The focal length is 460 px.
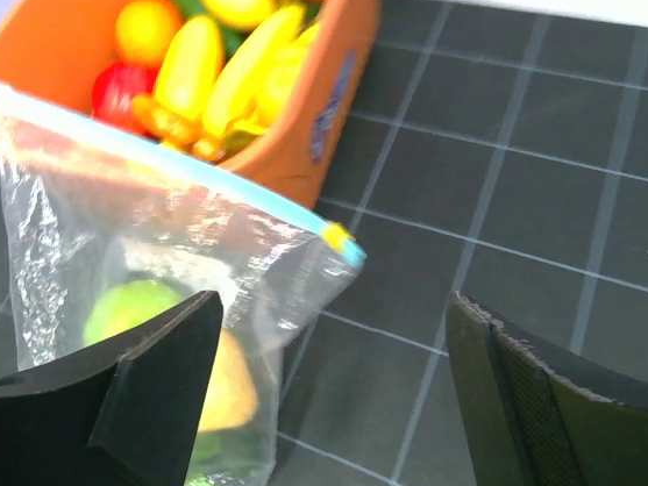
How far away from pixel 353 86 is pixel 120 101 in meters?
0.221

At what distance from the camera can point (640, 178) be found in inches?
16.04

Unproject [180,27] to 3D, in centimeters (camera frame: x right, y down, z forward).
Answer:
(-14.2, -21.5, 46.1)

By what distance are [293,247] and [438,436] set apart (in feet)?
0.678

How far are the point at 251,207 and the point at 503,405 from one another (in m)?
0.189

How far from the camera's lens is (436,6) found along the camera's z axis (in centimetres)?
53.9

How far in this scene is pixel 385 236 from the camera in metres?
0.428

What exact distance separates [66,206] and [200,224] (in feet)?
0.348

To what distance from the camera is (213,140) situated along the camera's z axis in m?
0.337

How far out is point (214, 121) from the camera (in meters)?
0.384

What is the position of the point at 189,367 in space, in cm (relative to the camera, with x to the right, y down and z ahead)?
(-3.5, 3.2, 11.7)

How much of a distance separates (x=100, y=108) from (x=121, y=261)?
190 mm

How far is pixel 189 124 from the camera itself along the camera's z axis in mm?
331

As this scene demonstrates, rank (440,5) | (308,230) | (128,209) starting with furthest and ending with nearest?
1. (440,5)
2. (128,209)
3. (308,230)

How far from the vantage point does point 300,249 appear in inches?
9.97

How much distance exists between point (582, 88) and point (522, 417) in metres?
0.477

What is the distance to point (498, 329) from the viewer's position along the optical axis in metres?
0.110

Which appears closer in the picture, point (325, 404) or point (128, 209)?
point (128, 209)

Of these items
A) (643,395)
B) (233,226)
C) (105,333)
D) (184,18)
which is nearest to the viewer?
(643,395)

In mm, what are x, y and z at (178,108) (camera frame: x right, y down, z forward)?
(-125, -115, 397)

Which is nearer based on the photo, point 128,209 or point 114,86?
point 128,209

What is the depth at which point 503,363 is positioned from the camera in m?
0.096
